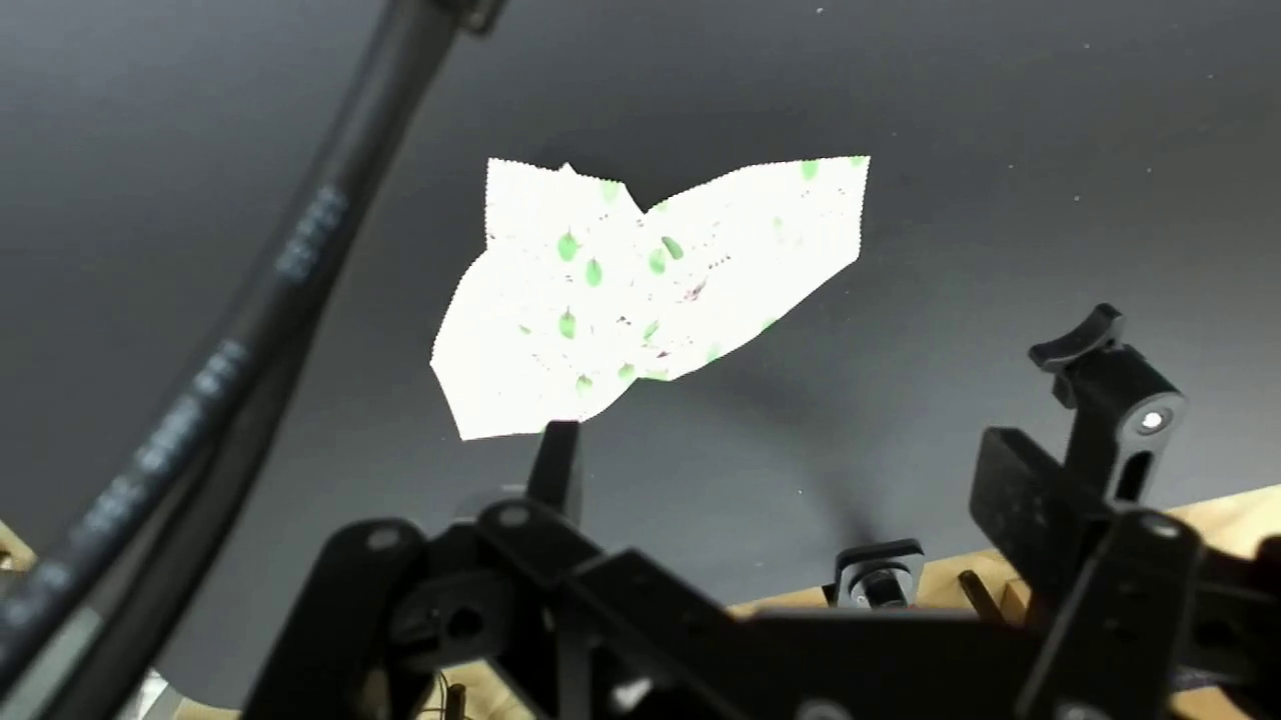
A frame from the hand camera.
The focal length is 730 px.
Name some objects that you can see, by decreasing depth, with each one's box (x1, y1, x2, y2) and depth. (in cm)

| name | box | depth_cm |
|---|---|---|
| black clamp | [825, 539, 925, 610] | 64.8 |
| white patterned cloth | [431, 156, 869, 440] | 44.7 |
| black clamp | [1029, 304, 1187, 502] | 25.1 |

